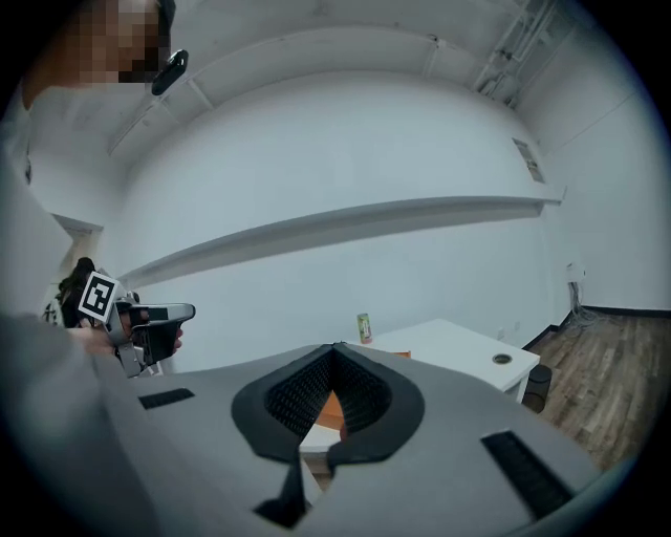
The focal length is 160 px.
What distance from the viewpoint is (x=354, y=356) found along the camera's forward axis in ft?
0.296

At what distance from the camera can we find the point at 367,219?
3.211 ft

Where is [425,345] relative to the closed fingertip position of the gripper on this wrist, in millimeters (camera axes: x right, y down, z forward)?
(392, 287, 475)

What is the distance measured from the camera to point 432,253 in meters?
0.942

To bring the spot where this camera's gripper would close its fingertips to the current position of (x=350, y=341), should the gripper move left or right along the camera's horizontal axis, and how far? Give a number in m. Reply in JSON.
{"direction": "right", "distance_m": 0.098}

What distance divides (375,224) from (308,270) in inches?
20.11

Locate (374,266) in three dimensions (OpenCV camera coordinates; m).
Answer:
(0.244, 0.005, 0.949)

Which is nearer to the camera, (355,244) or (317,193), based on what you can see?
(317,193)

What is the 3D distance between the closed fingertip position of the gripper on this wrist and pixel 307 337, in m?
0.918

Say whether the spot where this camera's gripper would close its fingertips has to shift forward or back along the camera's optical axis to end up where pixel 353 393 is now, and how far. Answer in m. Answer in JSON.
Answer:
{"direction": "back", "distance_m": 0.027}

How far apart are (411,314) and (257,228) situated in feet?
3.526

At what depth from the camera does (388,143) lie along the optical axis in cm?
86.3

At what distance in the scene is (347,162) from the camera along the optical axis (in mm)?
861

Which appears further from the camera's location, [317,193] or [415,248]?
[415,248]

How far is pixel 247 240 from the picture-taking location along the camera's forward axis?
99.7 centimetres

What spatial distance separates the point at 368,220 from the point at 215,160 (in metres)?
1.244

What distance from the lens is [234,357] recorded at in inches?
36.79

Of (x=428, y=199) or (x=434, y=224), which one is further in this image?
(x=434, y=224)

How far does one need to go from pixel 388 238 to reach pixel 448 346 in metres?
0.680

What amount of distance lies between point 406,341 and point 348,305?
38.4 centimetres

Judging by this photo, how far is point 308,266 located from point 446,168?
1131 mm

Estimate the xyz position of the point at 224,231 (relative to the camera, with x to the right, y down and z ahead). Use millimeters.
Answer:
(-681, -216, 856)

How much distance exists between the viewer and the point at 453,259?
3.055 ft

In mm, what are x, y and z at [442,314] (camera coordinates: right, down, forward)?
(710, 316, 900)

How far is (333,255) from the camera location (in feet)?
3.170
